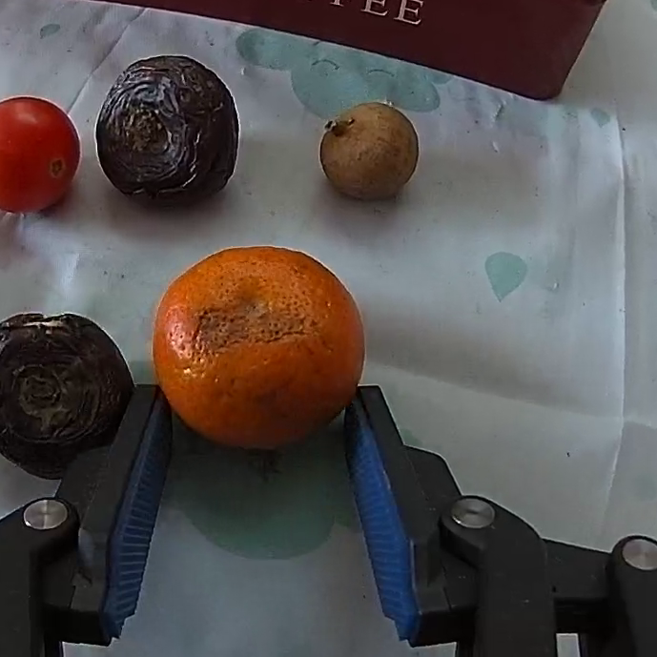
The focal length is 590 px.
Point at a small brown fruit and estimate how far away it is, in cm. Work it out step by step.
Location: (367, 150)
Endpoints: (319, 151), (418, 151)
Span in pixels = 418 - 319 = 99 px
Physical span ≈ 2.5 cm
Distance from the camera = focal length × physical span / span in pixels = 590 × 2.5 / 99 = 14.9 cm
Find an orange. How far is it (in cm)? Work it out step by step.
Location: (256, 330)
Endpoints: (153, 347), (363, 347)
Span in pixels = 363 - 153 = 210 px
Physical span ≈ 3.9 cm
Distance from the camera = focal length × physical span / span in pixels = 590 × 3.9 / 210 = 11.0 cm
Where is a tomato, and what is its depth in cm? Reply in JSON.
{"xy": [23, 140], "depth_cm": 13.6}
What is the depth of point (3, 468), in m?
0.120
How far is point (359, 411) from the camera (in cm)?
10.7
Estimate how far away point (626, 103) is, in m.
0.177
